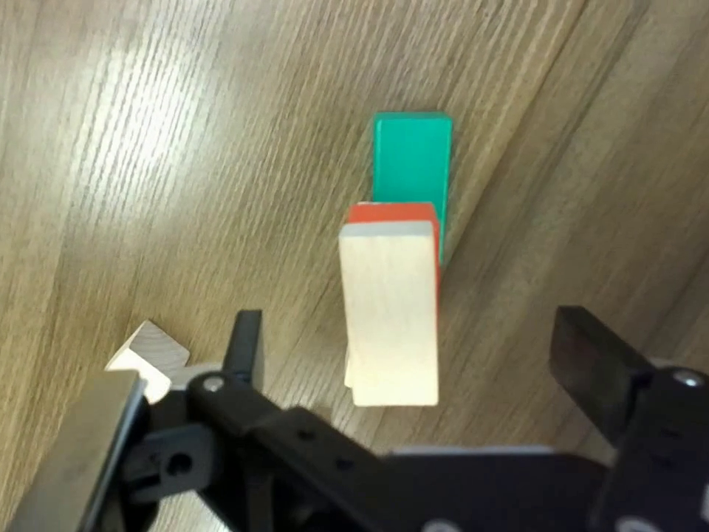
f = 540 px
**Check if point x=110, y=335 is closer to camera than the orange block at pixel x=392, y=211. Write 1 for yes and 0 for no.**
0

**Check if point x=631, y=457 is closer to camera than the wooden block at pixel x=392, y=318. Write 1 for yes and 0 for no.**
1

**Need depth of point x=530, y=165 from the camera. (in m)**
0.241

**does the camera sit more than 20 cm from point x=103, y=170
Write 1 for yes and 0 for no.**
1

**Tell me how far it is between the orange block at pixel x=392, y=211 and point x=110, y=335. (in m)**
0.170

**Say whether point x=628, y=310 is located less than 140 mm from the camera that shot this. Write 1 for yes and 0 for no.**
0

